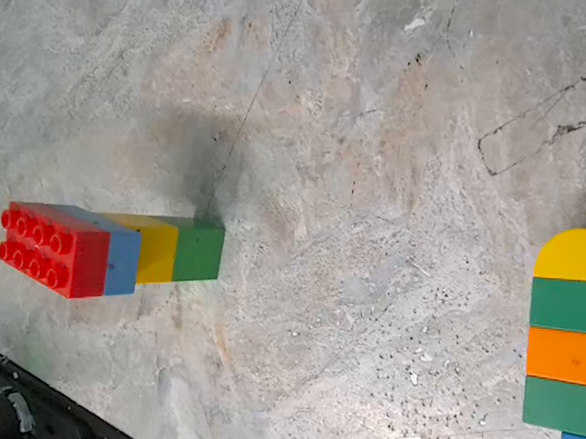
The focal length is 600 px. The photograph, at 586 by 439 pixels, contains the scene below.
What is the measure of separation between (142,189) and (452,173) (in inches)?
9.27

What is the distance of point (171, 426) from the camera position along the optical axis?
418 mm

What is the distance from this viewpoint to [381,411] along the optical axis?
316 mm

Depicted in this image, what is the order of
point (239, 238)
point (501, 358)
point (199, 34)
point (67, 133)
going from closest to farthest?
point (501, 358), point (239, 238), point (199, 34), point (67, 133)

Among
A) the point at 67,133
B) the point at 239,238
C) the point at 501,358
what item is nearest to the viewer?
the point at 501,358

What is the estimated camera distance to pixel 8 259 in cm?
32.0

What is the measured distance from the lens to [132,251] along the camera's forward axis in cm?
32.2

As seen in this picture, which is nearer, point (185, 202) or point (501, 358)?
point (501, 358)

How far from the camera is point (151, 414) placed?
43.2 cm

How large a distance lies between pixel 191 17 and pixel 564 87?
0.247m

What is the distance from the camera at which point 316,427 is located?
0.341 metres

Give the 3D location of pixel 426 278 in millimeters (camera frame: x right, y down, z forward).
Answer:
(69, 29, 303)

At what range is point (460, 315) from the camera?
0.291 m

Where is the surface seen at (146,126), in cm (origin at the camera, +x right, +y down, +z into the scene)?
(-10.3, -5.9, 44.1)

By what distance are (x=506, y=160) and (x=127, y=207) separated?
0.918 ft

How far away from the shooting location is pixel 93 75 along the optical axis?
48.1cm

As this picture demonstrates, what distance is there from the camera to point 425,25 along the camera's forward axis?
1.021 feet

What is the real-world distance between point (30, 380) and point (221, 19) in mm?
338

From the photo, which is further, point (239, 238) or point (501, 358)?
point (239, 238)

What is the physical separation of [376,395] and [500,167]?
12.8 cm

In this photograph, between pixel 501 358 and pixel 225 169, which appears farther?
pixel 225 169

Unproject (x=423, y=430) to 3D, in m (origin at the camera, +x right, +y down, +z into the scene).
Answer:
(0.069, 0.103, 0.300)

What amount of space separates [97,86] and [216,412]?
24.9cm
